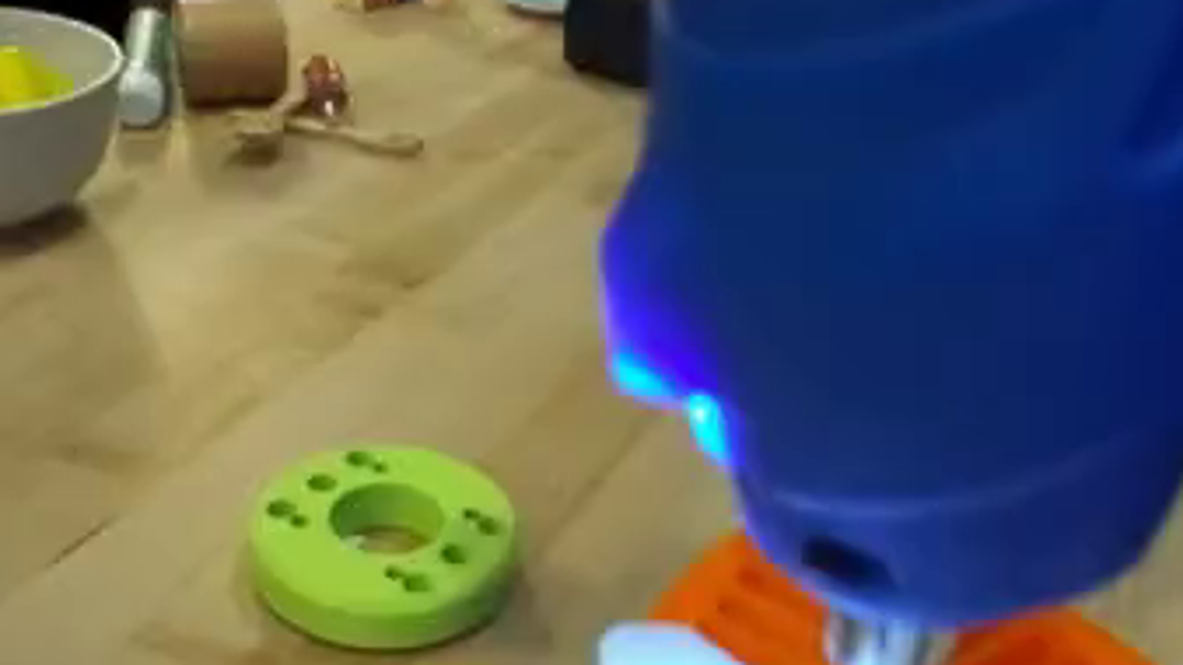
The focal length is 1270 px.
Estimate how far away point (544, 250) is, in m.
0.64
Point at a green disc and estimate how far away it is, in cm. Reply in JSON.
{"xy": [383, 530], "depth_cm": 44.1}
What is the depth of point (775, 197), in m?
0.08
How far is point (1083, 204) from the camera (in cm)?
6.9
